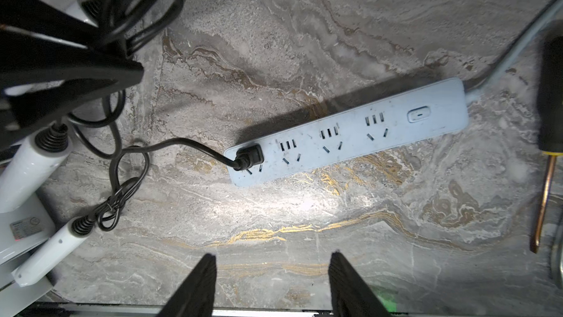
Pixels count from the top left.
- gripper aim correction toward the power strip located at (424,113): Right: 5.2 in, up: 1.2 in.
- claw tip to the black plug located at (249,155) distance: 4.8 in.
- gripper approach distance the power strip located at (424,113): 4.6 in.
